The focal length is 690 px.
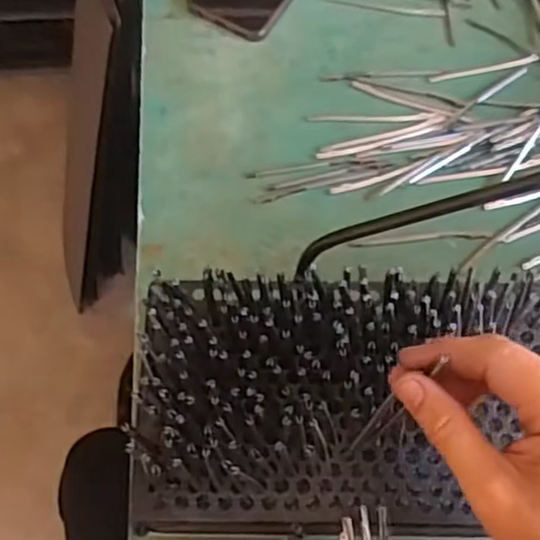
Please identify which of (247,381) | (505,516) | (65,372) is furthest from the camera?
(65,372)

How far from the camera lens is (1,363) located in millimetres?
1136

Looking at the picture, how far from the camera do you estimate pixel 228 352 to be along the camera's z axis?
359 mm

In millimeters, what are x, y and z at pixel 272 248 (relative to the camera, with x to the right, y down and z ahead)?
(2, -16, 520)

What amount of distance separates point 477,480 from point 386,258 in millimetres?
250

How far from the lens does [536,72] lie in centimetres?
56.9

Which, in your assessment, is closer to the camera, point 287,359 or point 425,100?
point 287,359

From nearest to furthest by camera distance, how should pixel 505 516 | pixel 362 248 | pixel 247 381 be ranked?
pixel 505 516 → pixel 247 381 → pixel 362 248

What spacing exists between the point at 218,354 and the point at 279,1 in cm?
37.7

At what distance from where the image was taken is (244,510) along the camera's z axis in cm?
36.5

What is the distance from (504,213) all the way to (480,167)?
45 mm

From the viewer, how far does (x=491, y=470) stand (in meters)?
0.271

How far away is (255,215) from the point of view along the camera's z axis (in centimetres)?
53.2

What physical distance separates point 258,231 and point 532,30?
29.9 cm

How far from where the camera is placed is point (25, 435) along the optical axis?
1.085 metres

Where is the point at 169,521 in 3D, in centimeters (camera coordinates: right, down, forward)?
(-5.4, 13.6, 36.8)

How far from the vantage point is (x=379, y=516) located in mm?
349

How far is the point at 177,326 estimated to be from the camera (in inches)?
14.53

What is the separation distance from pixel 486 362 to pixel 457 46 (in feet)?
1.297

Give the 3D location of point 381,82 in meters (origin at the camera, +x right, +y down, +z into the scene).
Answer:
(0.093, -0.156, 0.577)

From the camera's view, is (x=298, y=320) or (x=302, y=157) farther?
(x=302, y=157)

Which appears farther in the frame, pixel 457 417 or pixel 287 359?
pixel 287 359

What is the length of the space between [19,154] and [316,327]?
3.432ft
